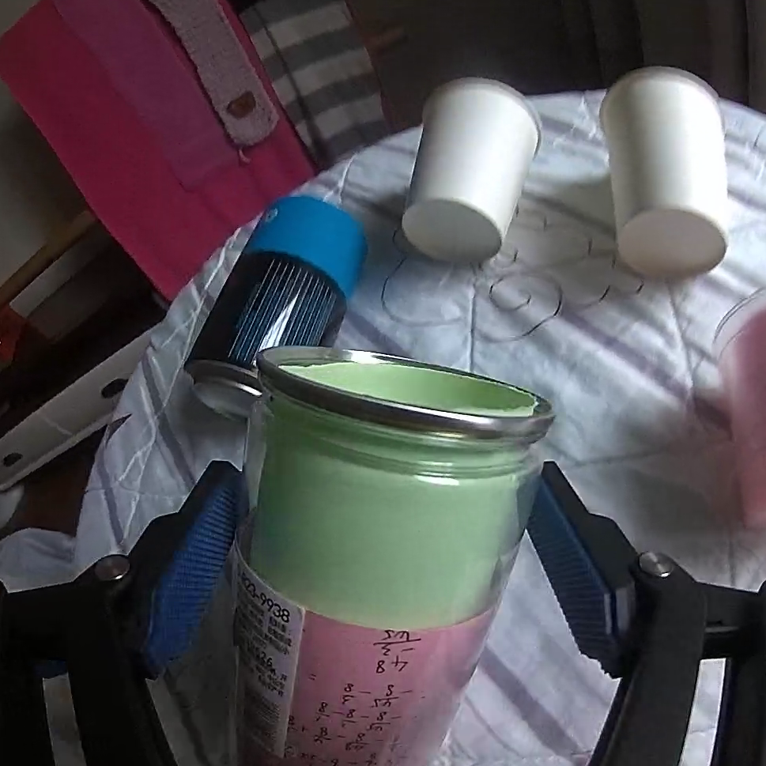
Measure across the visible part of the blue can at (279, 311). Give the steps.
Real size ~ 11.7 cm
Edges: (225, 414), (335, 205)
Size in pixels = sqrt((335 - 225)**2 + (414 - 205)**2) = 236 px
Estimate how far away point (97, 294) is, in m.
1.172
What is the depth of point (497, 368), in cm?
20.5
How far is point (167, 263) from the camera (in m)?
1.002
